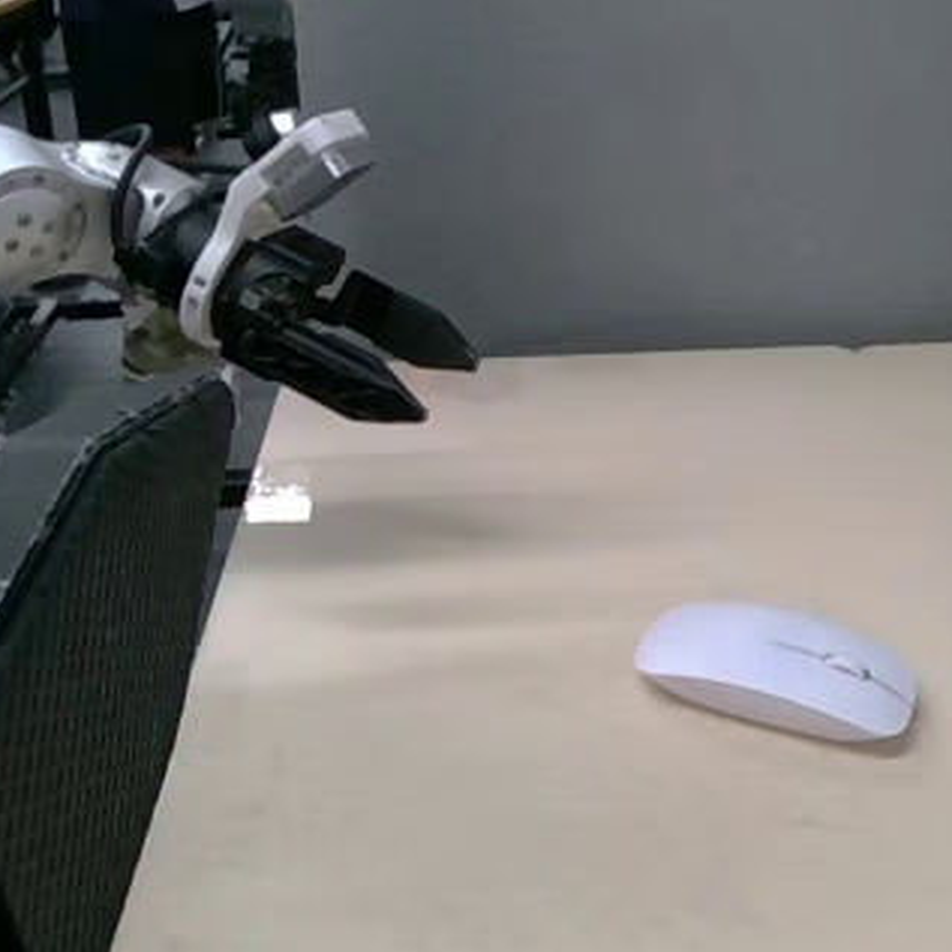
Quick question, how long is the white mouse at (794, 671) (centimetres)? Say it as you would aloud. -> Eleven centimetres.
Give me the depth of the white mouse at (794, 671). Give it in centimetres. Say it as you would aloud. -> Forty-six centimetres.
